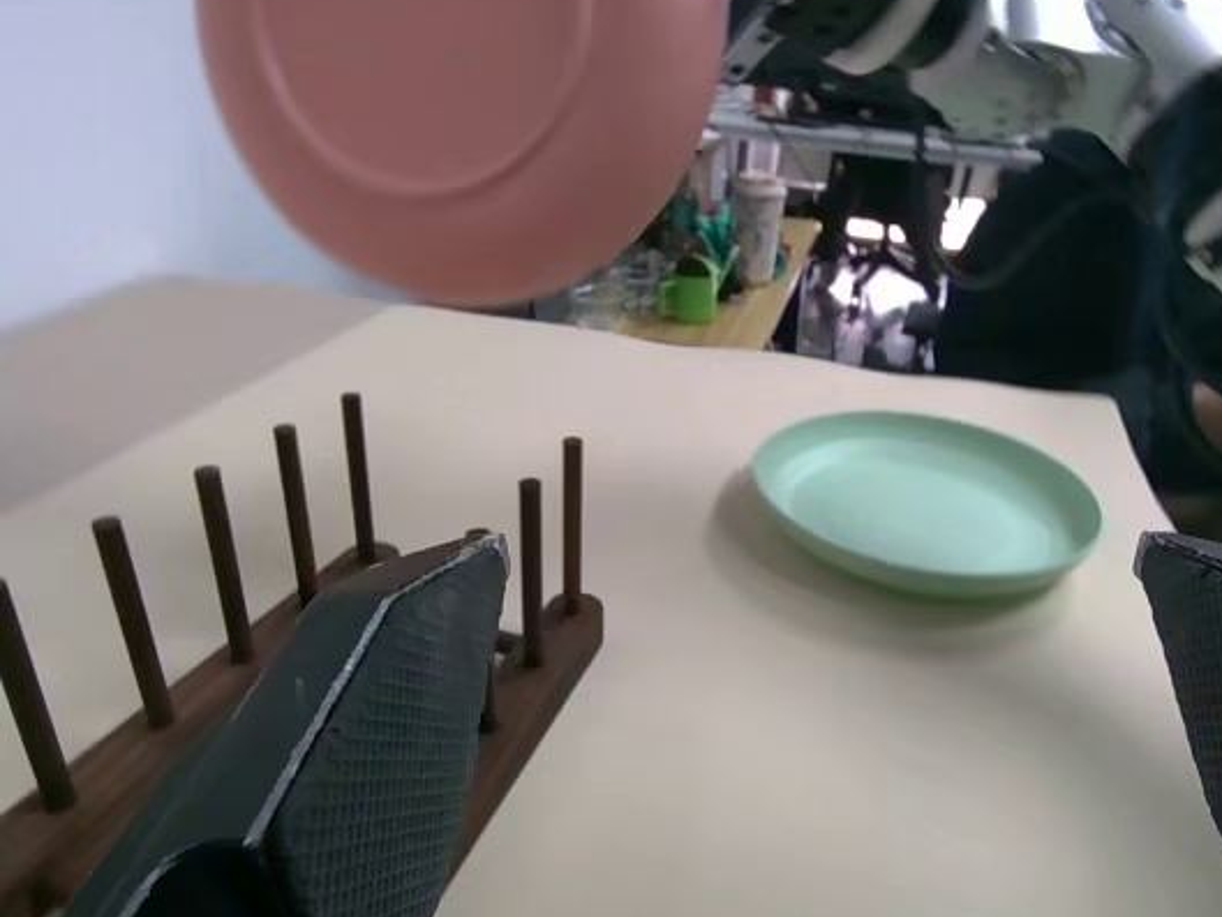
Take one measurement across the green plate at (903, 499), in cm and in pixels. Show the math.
Physical size ≈ 18.4 cm
Edge pixels: (754, 462), (1090, 546)
Apparent size = √((1090 − 754)² + (546 − 462)²) = 346 px
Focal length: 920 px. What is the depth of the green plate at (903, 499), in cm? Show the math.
Depth = focal length × physical size / apparent size = 920 × 18.4 / 346 = 48.9 cm
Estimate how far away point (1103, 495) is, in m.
0.54
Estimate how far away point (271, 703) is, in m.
0.07
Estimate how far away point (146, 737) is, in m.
0.30
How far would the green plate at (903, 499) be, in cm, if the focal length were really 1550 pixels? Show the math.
Depth = focal length × physical size / apparent size = 1550 × 18.4 / 346 = 82.4 cm
